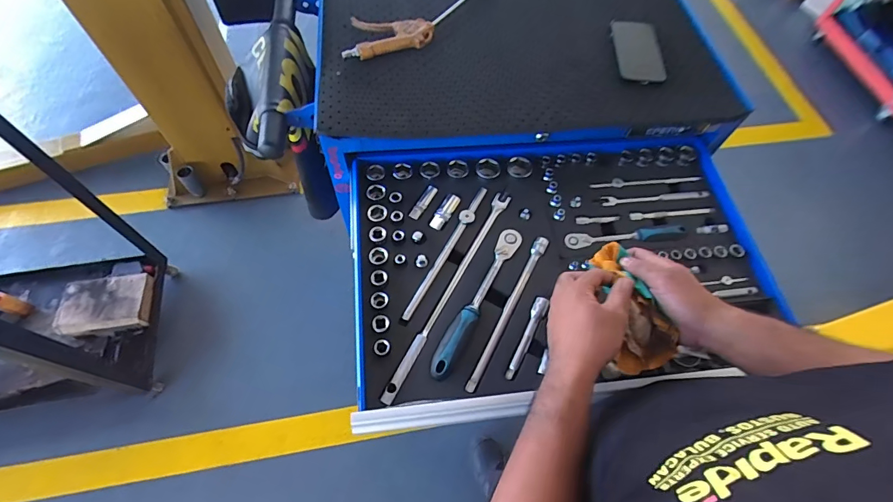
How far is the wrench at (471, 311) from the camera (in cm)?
58.1
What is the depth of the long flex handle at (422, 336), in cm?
59.4
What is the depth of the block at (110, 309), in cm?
132.8
